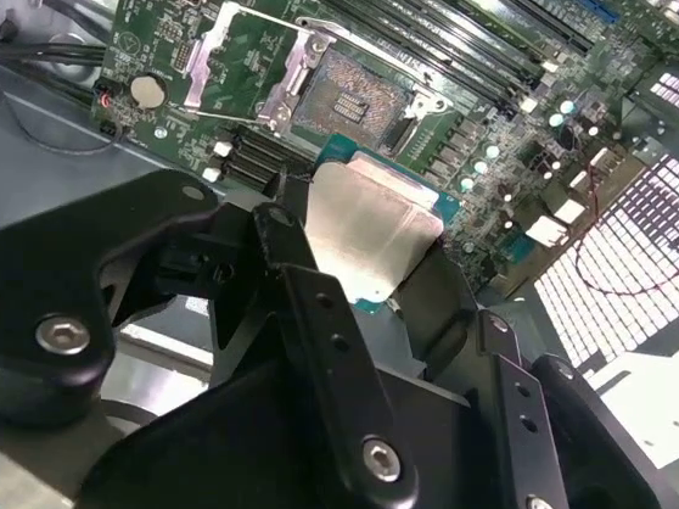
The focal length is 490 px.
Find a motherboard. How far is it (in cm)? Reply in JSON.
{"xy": [478, 73], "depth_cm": 28.2}
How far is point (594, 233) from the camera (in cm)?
29.7
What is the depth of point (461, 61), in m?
0.28
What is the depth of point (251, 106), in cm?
30.1
